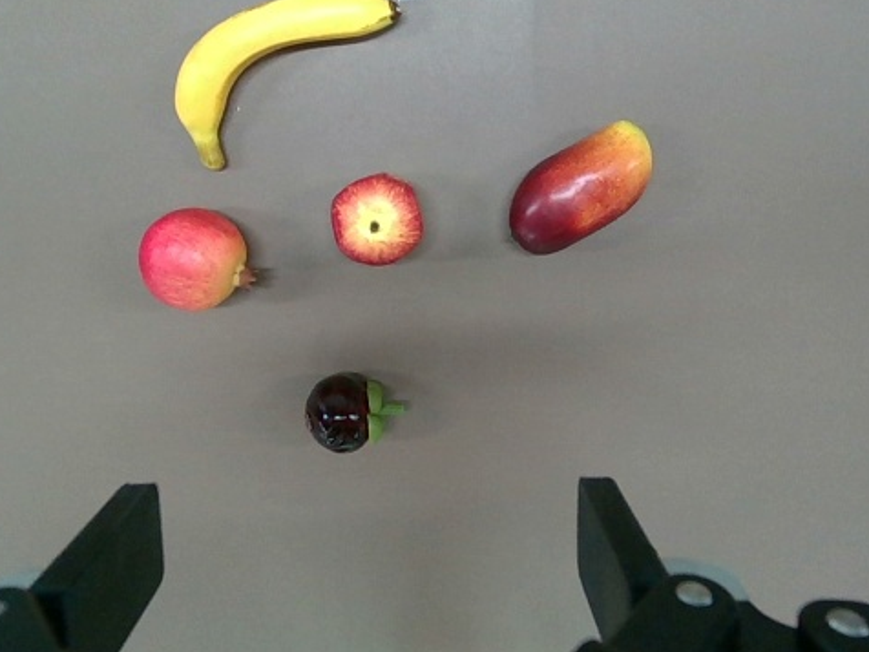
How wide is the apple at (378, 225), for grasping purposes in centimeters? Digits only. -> 6.3
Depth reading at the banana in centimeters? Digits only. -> 50.8
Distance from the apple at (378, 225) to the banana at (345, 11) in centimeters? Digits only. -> 15.6
